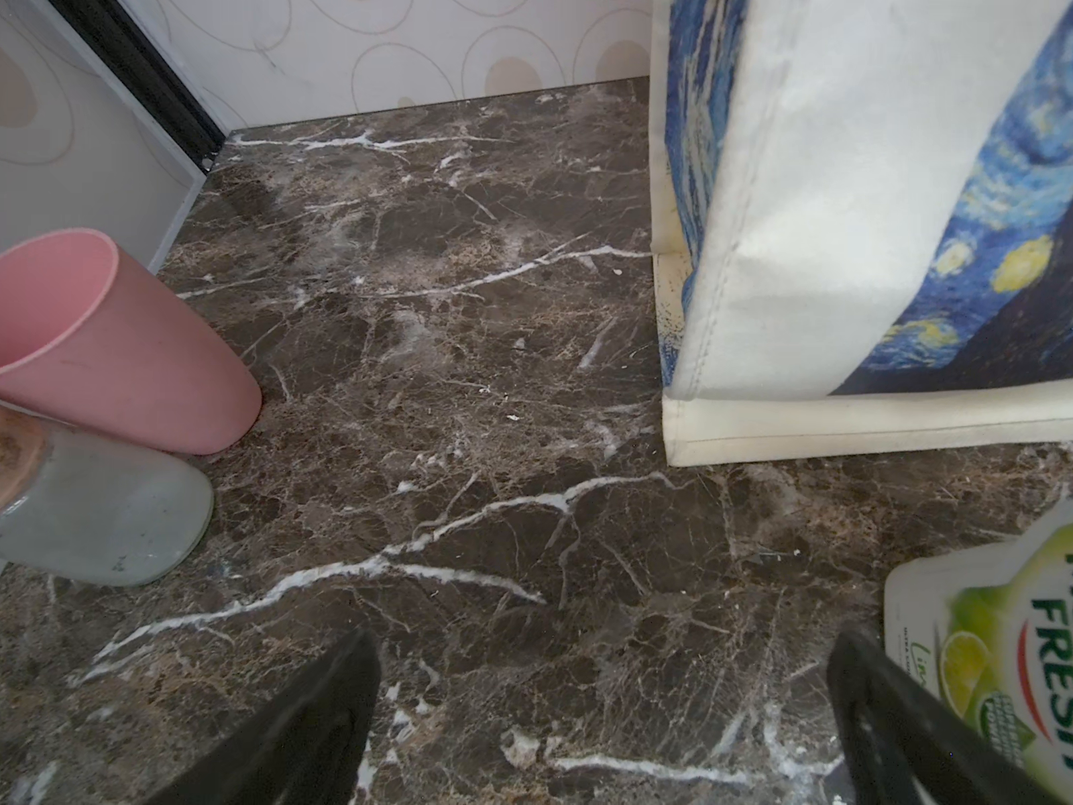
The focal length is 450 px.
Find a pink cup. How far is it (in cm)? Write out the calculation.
Location: (86, 345)
Edge pixels: (84, 426), (138, 263)
Span in pixels = sqrt((138 - 84)^2 + (426 - 263)^2) = 172 px
Actual span: about 7.4 cm
Distance from the camera = focal length * actual span / span in pixels = 450 * 7.4 / 172 = 19.4 cm
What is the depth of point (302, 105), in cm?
45.6
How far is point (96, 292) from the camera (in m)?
0.225
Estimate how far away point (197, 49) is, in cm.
41.2
